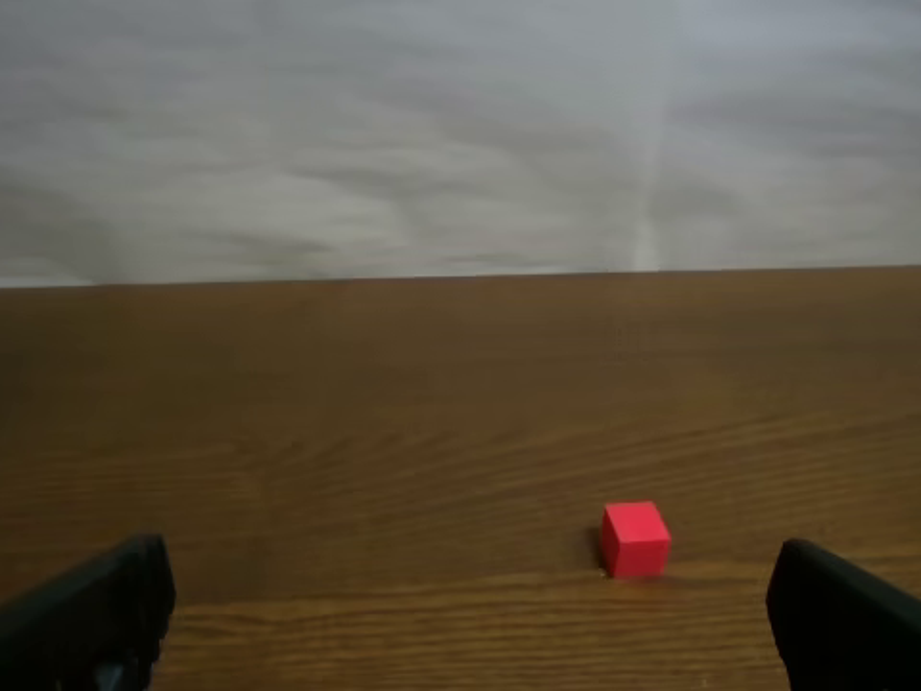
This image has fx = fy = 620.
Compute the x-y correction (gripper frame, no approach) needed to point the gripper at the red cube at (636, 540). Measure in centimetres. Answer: 7.4 cm to the right / 14.5 cm down.
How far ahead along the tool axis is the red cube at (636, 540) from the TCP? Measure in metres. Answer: About 0.163 m.
